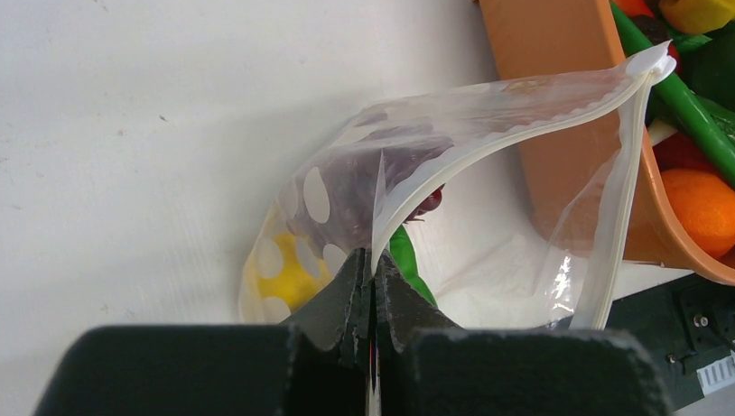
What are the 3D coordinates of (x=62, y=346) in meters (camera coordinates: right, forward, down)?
(-0.247, 0.321, 0.112)

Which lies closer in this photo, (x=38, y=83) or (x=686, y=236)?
(x=686, y=236)

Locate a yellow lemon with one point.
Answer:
[293,282]

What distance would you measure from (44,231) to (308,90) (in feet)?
0.834

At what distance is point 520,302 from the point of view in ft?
1.271

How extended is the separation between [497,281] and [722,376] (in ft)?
0.931

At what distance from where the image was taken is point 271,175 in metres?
0.364

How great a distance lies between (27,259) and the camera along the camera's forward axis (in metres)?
0.325

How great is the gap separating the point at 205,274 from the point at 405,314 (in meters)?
0.303

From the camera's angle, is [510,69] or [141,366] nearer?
[141,366]

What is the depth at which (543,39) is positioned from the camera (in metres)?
0.305

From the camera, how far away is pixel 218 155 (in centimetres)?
36.0

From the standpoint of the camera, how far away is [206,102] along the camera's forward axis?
36.4 centimetres

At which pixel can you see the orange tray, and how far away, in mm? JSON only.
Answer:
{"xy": [545, 43], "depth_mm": 302}

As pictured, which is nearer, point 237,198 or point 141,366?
point 141,366

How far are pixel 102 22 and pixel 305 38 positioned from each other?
180 millimetres

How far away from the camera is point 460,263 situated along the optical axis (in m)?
0.380

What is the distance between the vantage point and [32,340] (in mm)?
318

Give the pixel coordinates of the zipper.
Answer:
[625, 197]

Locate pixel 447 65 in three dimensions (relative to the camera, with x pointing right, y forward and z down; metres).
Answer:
(0.082, 0.406, -0.148)
